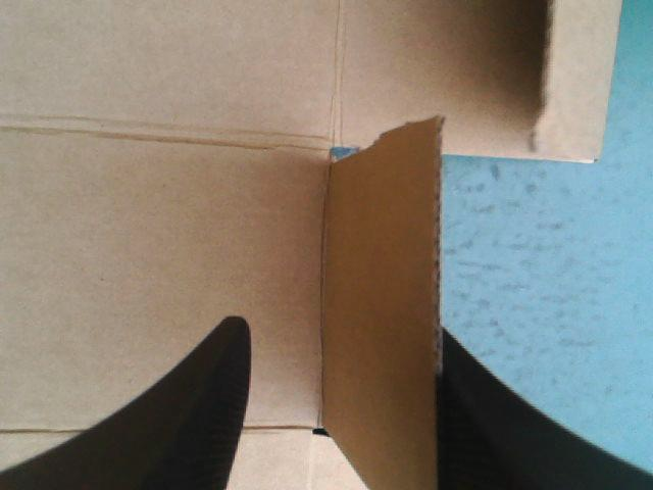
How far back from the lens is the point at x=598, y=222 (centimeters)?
19.9 centimeters.
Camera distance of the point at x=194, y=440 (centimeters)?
7.7 centimeters.
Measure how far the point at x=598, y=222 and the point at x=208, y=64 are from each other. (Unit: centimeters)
15.7 centimeters.
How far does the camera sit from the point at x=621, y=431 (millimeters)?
217 millimeters.
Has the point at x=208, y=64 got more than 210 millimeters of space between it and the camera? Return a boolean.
False
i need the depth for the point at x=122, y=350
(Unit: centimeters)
17.7 centimeters.
